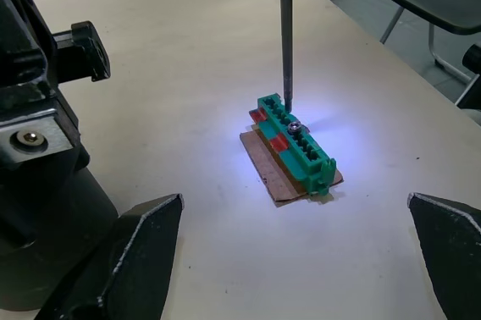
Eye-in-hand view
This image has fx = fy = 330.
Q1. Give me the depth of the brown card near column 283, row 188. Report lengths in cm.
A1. 12.1 centimeters

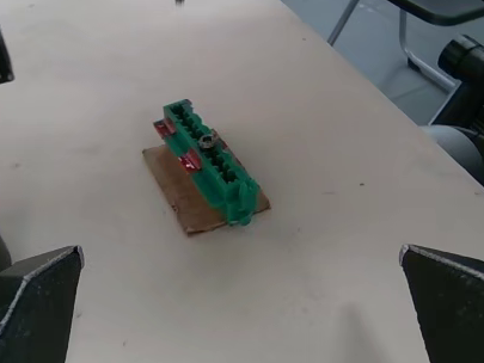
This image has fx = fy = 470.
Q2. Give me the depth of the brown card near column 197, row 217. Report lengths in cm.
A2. 14.1 centimeters

